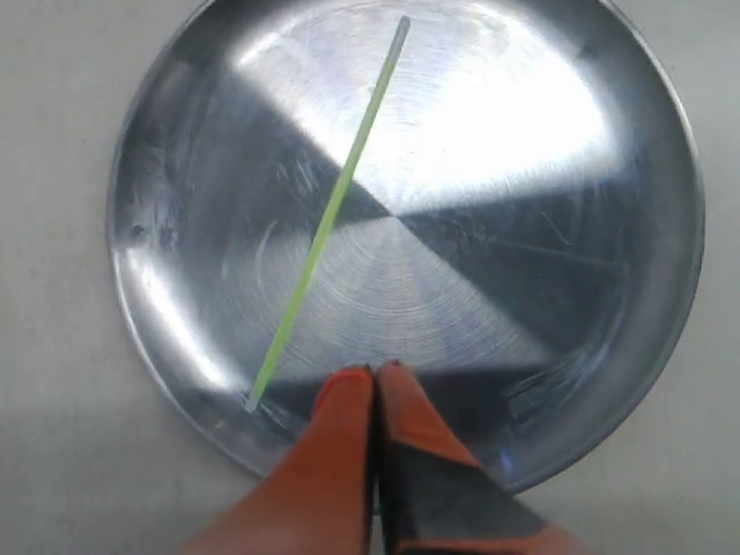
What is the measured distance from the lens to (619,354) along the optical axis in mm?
254

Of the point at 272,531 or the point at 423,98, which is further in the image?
the point at 423,98

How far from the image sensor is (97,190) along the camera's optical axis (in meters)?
0.278

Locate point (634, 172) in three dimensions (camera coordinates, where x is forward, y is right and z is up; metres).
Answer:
(0.255, 0.118, 0.035)

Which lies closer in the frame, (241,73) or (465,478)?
(465,478)

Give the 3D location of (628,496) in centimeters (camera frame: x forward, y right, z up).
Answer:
(25.8, 11.7, -11.0)

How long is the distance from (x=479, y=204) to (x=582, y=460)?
125 millimetres

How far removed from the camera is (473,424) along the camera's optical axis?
0.263 m

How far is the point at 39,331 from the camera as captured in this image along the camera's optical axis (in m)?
0.279

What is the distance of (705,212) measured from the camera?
255 millimetres

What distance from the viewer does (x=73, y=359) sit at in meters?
0.278

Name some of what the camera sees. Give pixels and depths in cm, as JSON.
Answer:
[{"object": "stick", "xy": [328, 221], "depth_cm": 26.9}]

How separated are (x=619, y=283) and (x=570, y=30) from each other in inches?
4.52

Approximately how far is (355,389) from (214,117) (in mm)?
204

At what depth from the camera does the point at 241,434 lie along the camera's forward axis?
0.870 ft

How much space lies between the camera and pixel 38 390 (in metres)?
0.279

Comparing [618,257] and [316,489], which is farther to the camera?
[618,257]

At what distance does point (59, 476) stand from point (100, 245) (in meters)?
0.113
